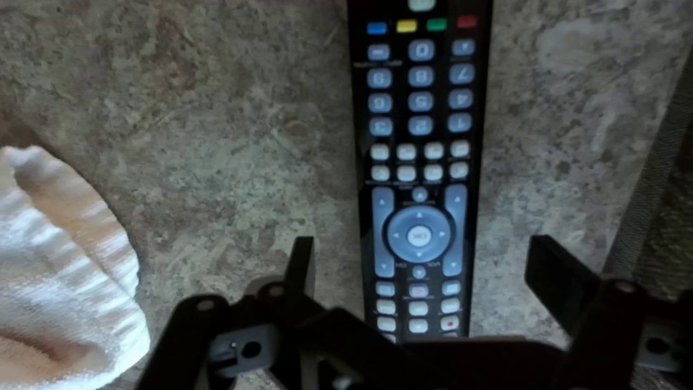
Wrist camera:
what is distance of the white cloth at (71,260) to the camera
(Unit: mm)

168mm

Say whether the mottled table at (216,136) sits closer to the lens than the black remote at (419,163) does.

no

Looking at this photo, is pixel (621,19) or pixel (492,266) farther from where the picture was taken?

pixel (492,266)

Between the black remote at (419,163) and the mottled table at (216,136), how far is it? (Unit: mm)

88mm

So how far away from us is pixel (448,340) in this picture? (Unit: mm)

98mm

Camera-wise, pixel (196,34) or pixel (494,212), which is closer?

pixel (196,34)

Estimate depth: pixel (616,262). (Unit: mm)

188mm

